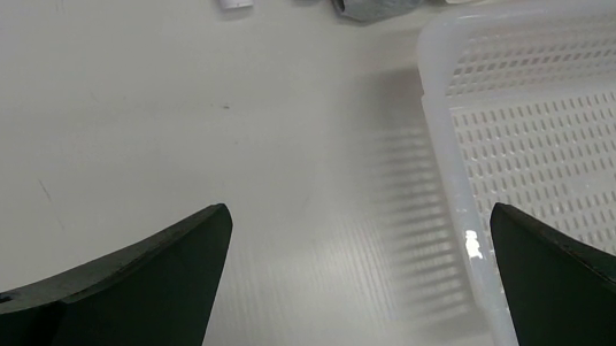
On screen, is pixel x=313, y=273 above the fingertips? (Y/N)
N.

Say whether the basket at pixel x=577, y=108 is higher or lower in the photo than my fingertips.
In the photo, the basket at pixel x=577, y=108 appears higher than the fingertips.

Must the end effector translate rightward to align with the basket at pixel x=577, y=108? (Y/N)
Y

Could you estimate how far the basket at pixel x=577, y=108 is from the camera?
In this image, the depth of the basket at pixel x=577, y=108 is roughly 43.1 cm.

